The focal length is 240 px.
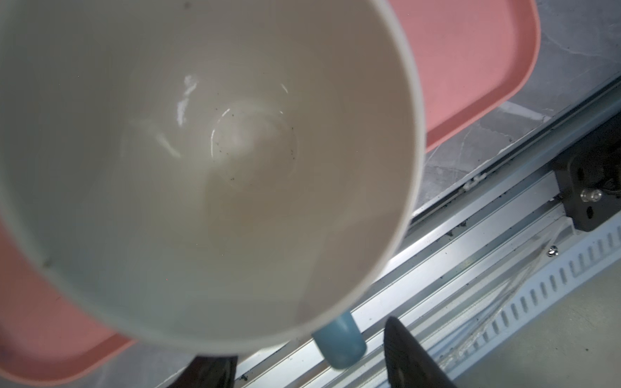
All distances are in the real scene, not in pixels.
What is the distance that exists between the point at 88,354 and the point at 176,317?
158 millimetres

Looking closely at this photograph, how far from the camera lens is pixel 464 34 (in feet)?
0.517

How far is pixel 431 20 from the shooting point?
15.3cm

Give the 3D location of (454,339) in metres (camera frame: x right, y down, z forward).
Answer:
(0.125, 0.118, 0.204)

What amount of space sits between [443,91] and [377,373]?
0.692ft

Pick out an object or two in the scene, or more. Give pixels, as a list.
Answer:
- blue cup (202,154)

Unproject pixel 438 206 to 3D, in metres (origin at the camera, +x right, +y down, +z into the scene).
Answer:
(0.101, 0.010, 0.186)

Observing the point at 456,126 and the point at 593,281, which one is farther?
the point at 593,281

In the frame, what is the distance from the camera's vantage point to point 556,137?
19.2cm

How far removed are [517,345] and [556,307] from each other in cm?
4.9

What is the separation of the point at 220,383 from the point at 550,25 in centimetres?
28.2

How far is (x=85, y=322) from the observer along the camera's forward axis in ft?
0.484

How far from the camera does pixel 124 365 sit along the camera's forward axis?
0.160 m

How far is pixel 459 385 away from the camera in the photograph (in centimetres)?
21.3

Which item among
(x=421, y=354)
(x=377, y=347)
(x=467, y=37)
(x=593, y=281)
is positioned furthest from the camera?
(x=593, y=281)

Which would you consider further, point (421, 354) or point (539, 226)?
point (539, 226)

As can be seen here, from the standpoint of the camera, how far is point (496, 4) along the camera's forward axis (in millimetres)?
158

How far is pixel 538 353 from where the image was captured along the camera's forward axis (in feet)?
0.730
